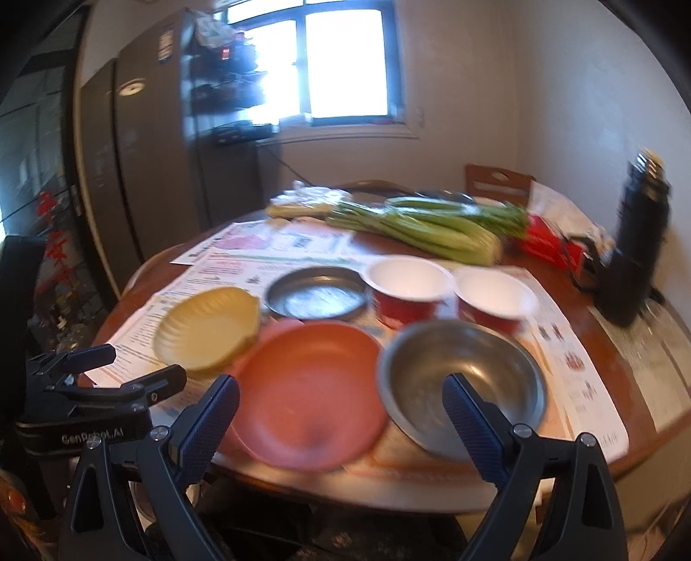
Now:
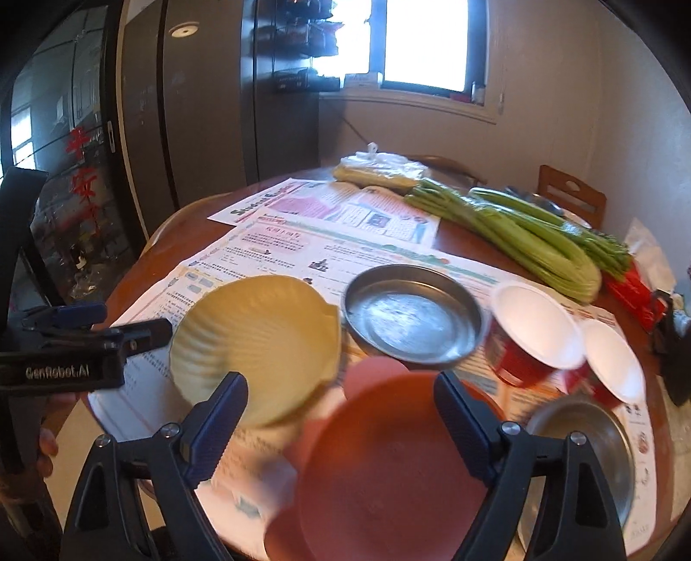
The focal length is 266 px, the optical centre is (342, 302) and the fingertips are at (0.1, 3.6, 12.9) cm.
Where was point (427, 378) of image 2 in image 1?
[315, 326]
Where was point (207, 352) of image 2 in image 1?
[176, 341]
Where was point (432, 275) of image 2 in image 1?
[332, 269]
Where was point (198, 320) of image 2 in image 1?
[170, 322]
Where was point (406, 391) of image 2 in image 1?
[299, 336]
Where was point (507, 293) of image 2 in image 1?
[383, 265]
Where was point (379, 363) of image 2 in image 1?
[283, 321]
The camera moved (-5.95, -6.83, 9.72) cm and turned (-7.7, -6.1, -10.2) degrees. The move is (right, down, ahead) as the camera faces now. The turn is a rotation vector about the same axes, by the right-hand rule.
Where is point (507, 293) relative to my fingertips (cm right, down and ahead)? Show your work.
Same point in image 1: (383, 265)
Lens distortion: too large to triangulate
Depth: about 21.7 cm
Right of the camera: about 15.6 cm
Down from the camera: about -0.8 cm
Offset = (right, down, depth) - fingertips = (15.6, -0.8, 21.7) - (0.1, 3.6, 12.9) = (15.5, -4.4, 8.8) cm
Between the fingers? no
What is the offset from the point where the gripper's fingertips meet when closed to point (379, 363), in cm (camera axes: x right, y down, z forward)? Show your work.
Same point in image 1: (283, 321)
Lens distortion: small
With the camera's turn undone = (283, 321) rotated by (7.7, 6.1, 10.2) degrees = (313, 277)
Parallax in y = 277 - 363 = -86 px
Pixels from centre = 277 - 302 = -25 px
Depth = (focal length * move down - pixels from centre * move ahead) / parallax = (266 * (-6.83) - (-25) * 9.72) / (-86) = (-1816.78 - (-243)) / (-86) = -1573.78 / (-86) = 18.3 cm
Right of the camera = (x - centre x) * depth / focal length = (379 - 342) * 18.3 / 266 = 2.5 cm
Down from the camera = (y - centre y) * depth / focal length = (363 - 302) * 18.3 / 266 = 4.2 cm
Offset = (right, down, depth) - fingertips = (2.5, 4.2, 18.3) - (0.1, 3.6, 12.9) = (2.4, 0.6, 5.4) cm
Between the fingers? no
